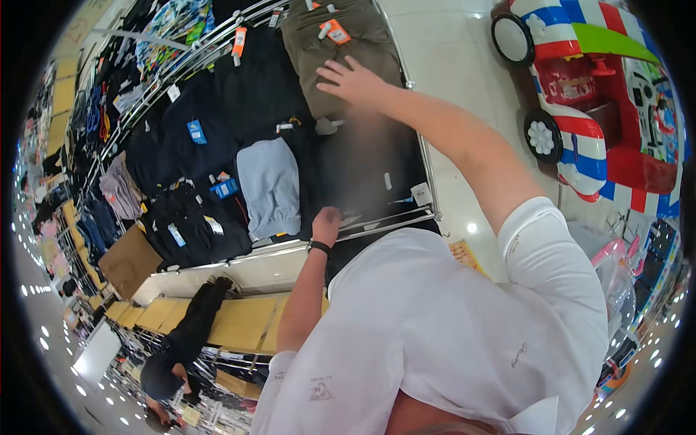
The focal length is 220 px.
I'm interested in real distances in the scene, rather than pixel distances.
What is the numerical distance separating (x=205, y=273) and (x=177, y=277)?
71.6 cm

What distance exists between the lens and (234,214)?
0.666 metres

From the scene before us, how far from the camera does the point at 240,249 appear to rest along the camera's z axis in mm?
702

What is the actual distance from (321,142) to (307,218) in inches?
9.18

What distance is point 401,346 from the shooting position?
0.216 m

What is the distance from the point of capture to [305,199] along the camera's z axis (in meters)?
0.629

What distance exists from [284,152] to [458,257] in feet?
4.334

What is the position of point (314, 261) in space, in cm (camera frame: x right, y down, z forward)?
(-9.6, 11.3, 49.7)

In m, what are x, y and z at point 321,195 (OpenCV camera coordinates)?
(-0.107, -0.048, 0.672)

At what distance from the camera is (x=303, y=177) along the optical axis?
59.7cm

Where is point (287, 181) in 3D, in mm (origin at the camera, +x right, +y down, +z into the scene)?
(-187, -83, 588)

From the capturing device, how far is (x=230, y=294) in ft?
7.189

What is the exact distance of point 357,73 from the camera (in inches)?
16.53

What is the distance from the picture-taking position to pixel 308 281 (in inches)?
18.70

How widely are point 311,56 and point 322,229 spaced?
430 mm

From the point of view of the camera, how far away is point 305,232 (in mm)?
668
